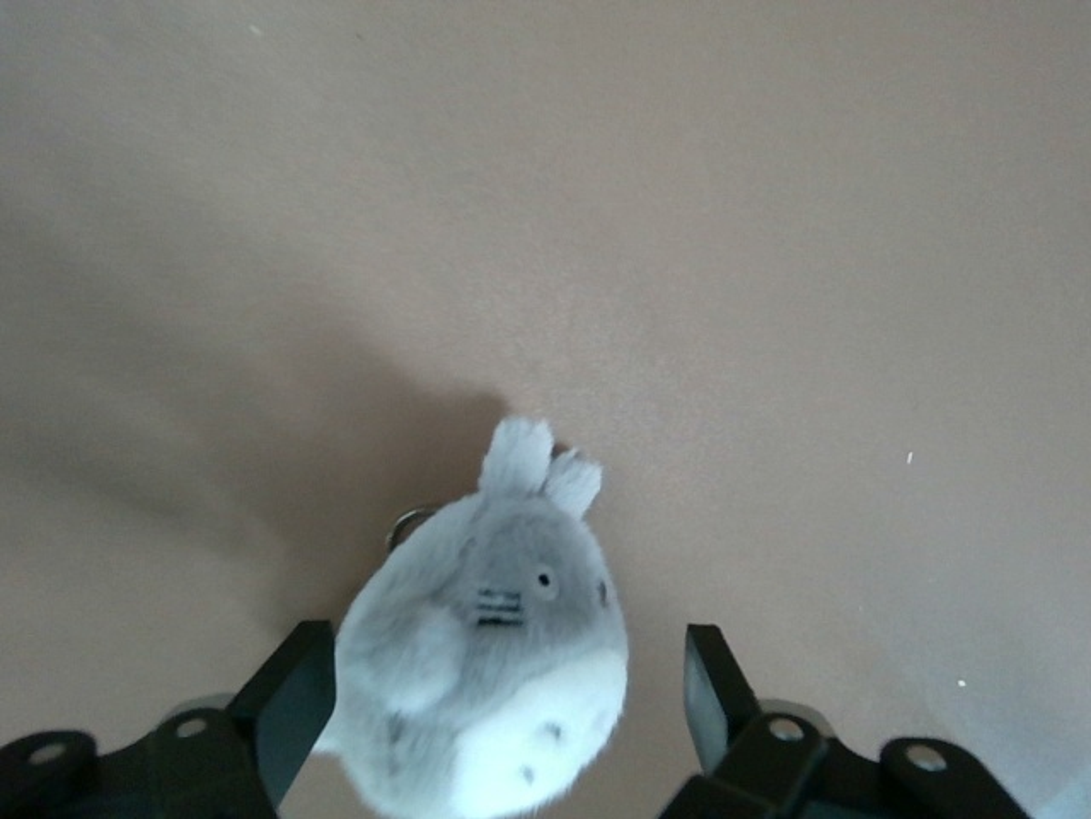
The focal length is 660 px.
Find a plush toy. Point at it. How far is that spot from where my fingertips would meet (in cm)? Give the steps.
Where the fingertips would meet: pixel (509, 666), depth ≈ 16.4 cm
Plush toy: pixel (483, 647), depth ≈ 15.4 cm
Forward = object depth - fingertip depth = 15.4 - 16.4 = -1.0 cm
Right of the fingertips ≈ -0.5 cm
Down from the fingertips ≈ -0.9 cm
Distance = √(forward² + right² + down²) = √((-1.0)² + (-0.5)² + (-0.9)²) = 1.4 cm
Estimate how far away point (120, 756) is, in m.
0.108
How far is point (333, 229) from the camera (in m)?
0.178
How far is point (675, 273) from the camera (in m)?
0.211
